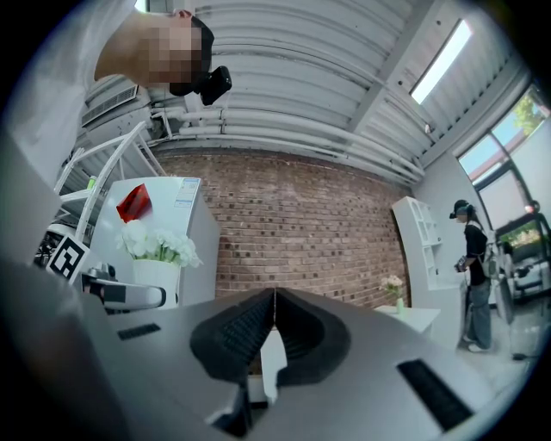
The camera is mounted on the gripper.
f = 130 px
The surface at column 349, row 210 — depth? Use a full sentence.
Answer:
The distance from the camera to the surface at column 349, row 210 is 133.5 centimeters.
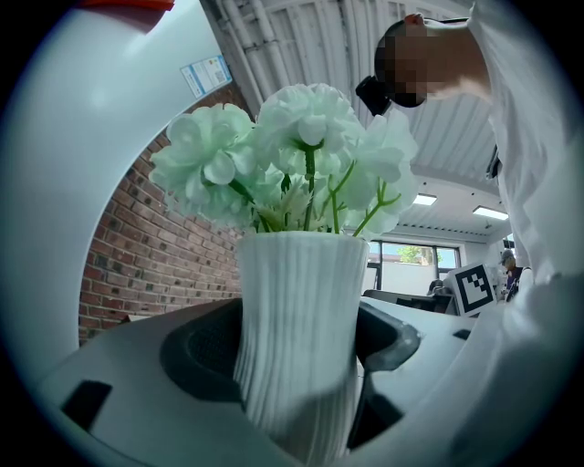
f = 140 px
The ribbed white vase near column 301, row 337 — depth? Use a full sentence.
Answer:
The distance from the camera to the ribbed white vase near column 301, row 337 is 6.7 centimeters.
